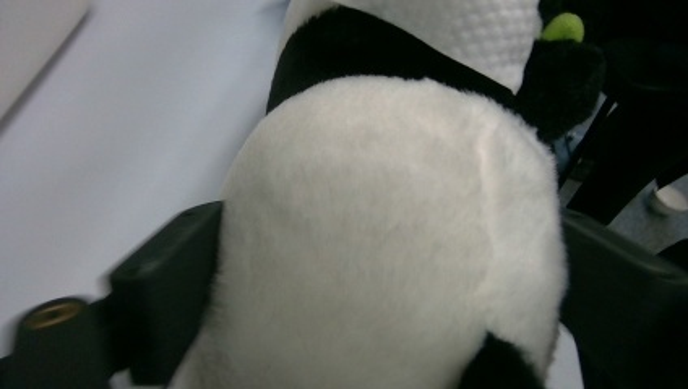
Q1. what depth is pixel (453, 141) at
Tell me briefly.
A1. Pixel (453, 141) sits 3.2 inches from the camera.

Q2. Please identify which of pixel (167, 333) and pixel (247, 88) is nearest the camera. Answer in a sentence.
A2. Between pixel (167, 333) and pixel (247, 88), the one closer to the camera is pixel (167, 333).

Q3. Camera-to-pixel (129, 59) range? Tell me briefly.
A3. The scene depth at pixel (129, 59) is 10.5 inches.

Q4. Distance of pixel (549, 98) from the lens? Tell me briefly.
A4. The distance from the camera to pixel (549, 98) is 5.1 inches.

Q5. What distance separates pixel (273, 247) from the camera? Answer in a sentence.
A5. Relative to the camera, pixel (273, 247) sits at a depth of 3.2 inches.

